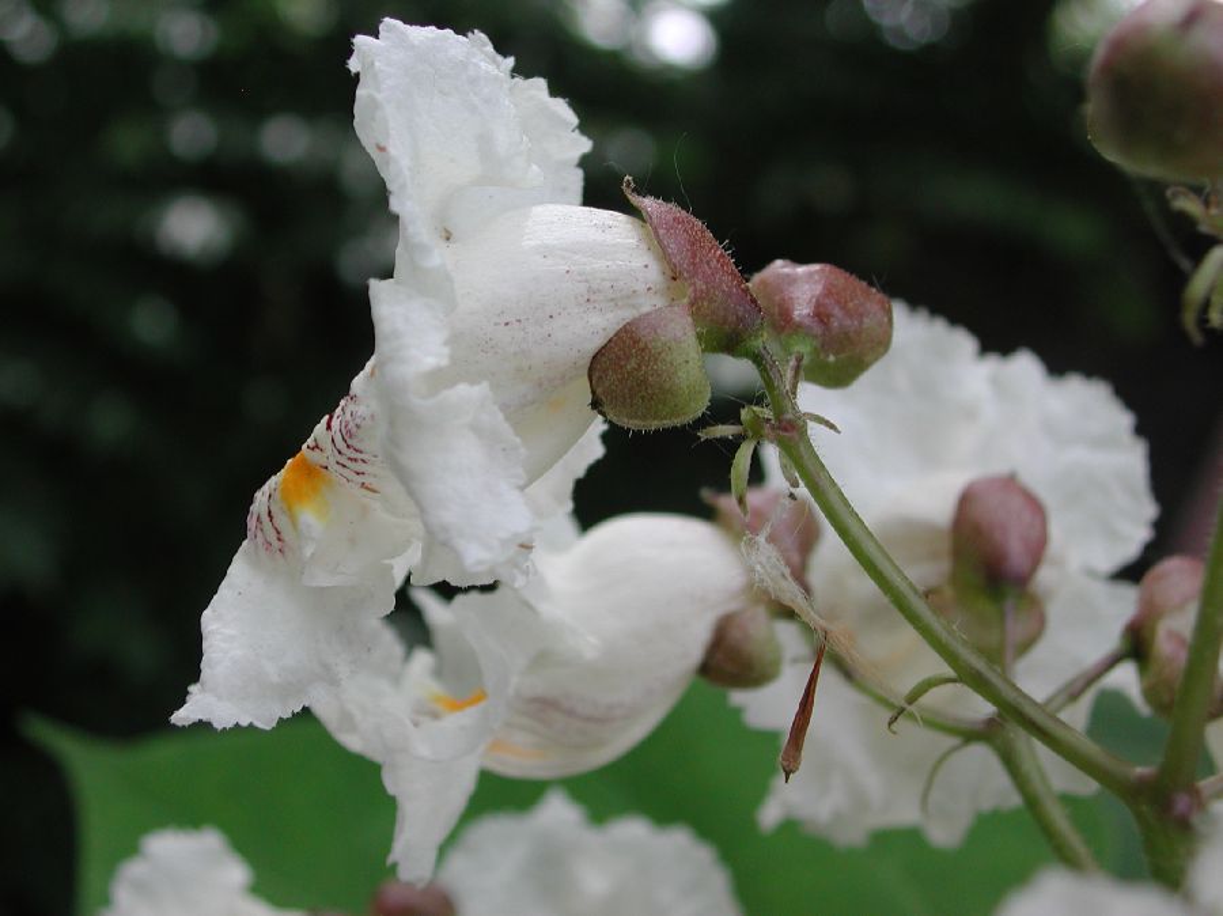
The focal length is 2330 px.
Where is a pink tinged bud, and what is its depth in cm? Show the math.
Position in the image: (703, 276)
Edge pixels: (631, 178), (749, 348)
Apparent size = √((749 − 631)² + (348 − 178)²) = 207 px
Actual size ≈ 1.5 cm
Depth = focal length × actual size ÷ apparent size = 2330 × 1.5 ÷ 207 = 16.9 cm
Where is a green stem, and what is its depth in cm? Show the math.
Position in the image: (916, 601)
Edge pixels: (753, 356), (1124, 797)
Apparent size = √((1124 − 753)² + (797 − 356)²) = 576 px
Actual size ≈ 3.9 cm
Depth = focal length × actual size ÷ apparent size = 2330 × 3.9 ÷ 576 = 15.8 cm
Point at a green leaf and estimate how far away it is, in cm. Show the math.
Position in the image: (663, 780)
Edge pixels: (76, 788), (1120, 854)
Apparent size = √((1120 − 76)² + (854 − 788)²) = 1046 px
Actual size ≈ 12.4 cm
Depth = focal length × actual size ÷ apparent size = 2330 × 12.4 ÷ 1046 = 27.6 cm
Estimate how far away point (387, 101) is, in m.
0.16
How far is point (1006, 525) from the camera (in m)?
0.20
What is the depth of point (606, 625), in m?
0.20
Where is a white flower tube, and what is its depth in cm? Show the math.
Position in the image: (434, 379)
Edge pixels: (271, 722), (548, 97)
Apparent size = √((548 − 271)² + (722 − 97)²) = 684 px
Actual size ≈ 4.7 cm
Depth = focal length × actual size ÷ apparent size = 2330 × 4.7 ÷ 684 = 16.0 cm
